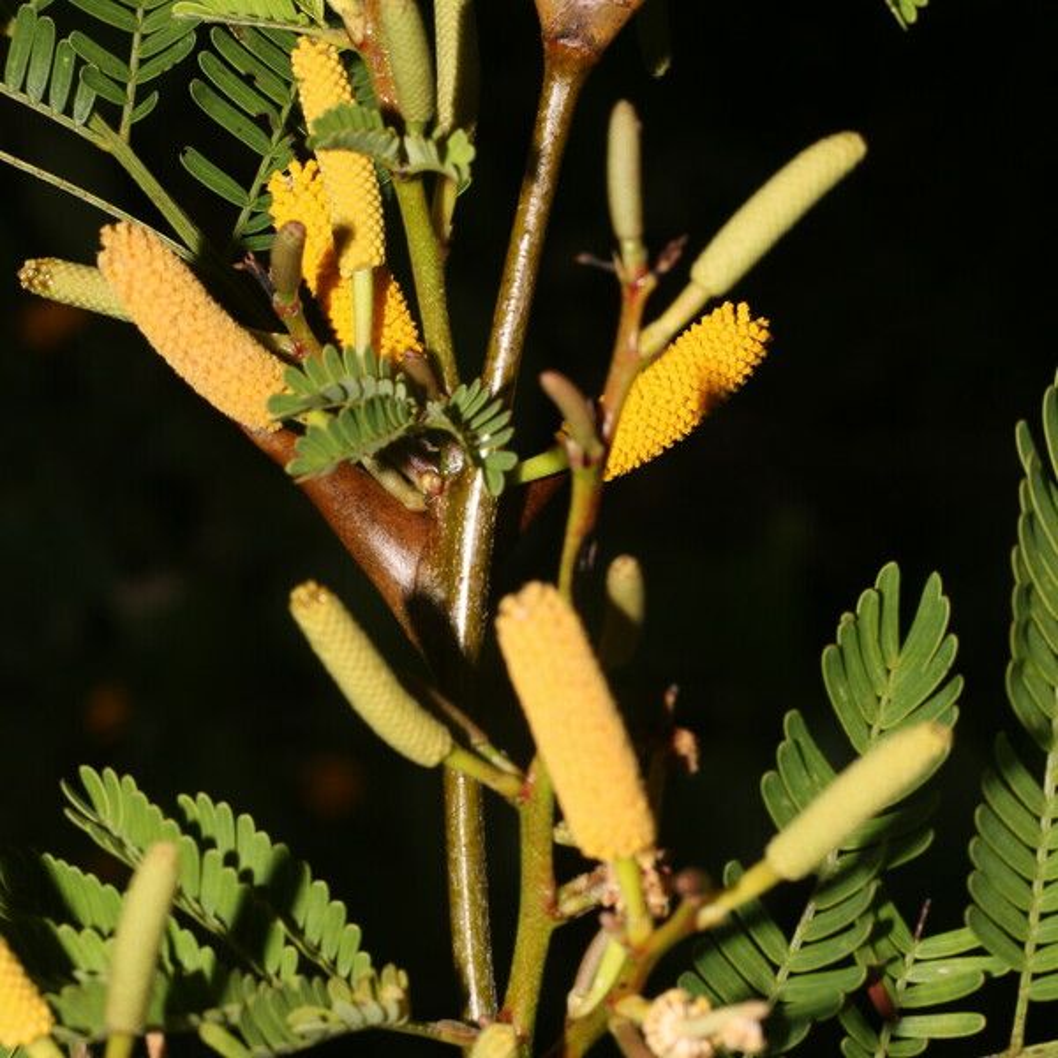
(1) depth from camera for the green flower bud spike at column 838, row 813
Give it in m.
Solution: Relative to the camera, the green flower bud spike at column 838, row 813 sits at a depth of 0.259 metres.
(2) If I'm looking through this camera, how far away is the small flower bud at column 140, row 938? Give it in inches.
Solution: The distance from the camera to the small flower bud at column 140, row 938 is 9.9 inches.
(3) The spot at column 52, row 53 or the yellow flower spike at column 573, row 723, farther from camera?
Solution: Of the spot at column 52, row 53 and the yellow flower spike at column 573, row 723, the more remote from the camera is the spot at column 52, row 53.
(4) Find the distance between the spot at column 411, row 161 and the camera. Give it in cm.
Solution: The depth of the spot at column 411, row 161 is 28.7 centimetres.
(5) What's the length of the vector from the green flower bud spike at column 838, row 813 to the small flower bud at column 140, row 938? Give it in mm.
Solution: As the crow flies, the green flower bud spike at column 838, row 813 to the small flower bud at column 140, row 938 is 66 millimetres.
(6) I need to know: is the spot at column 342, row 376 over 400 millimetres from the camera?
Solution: Nope.
